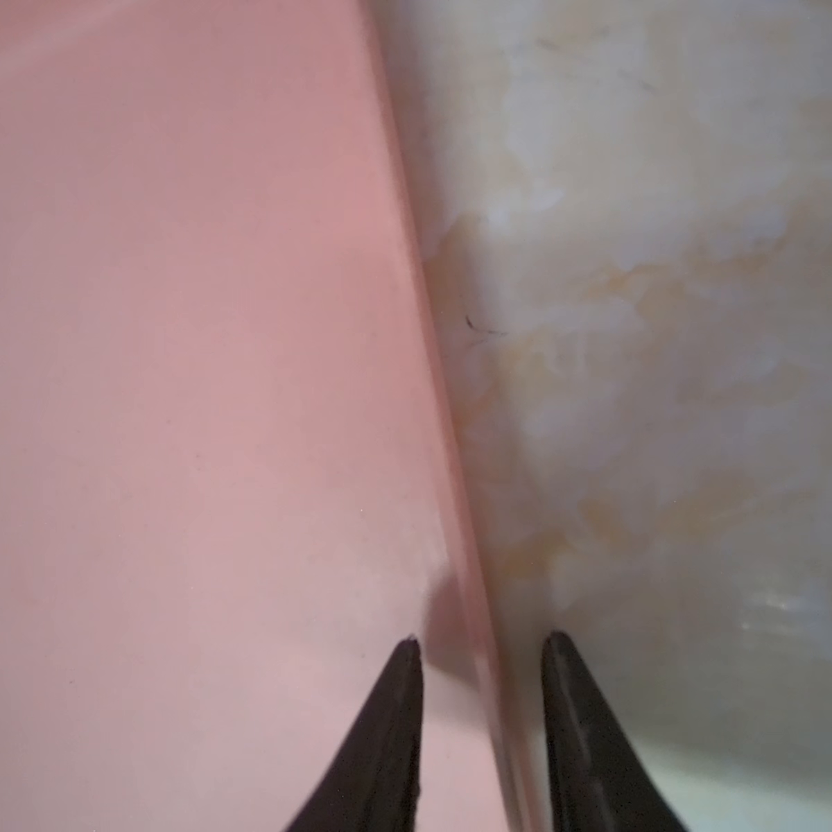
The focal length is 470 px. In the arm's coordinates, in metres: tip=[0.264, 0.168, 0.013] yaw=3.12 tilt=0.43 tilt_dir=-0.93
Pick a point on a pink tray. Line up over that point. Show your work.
Pink tray: at (150, 515)
Going straight down, the gripper lands at: (479, 653)
Error right in the image ~ -0.081 m
Error up in the image ~ 0.021 m
Image right, in the arm's axes = (cos(yaw), sin(yaw)) = (cos(3.12), sin(3.12)) = (-1.000, 0.022)
Image up, in the arm's axes = (-sin(yaw), cos(yaw)) = (-0.022, -1.000)
Move = error right * image right + error up * image up = -0.081 * (-1.000, 0.022) + 0.021 * (-0.022, -1.000) = (0.081, -0.023) m
New position = tip + move = (0.264, 0.168) + (0.081, -0.023) = (0.345, 0.145) m
Length of the move = sqrt(0.081**2 + (-0.023)**2) = 0.084 m
Lined up before moving (within 0.02 m)? 0.084 >= 0.02, so no
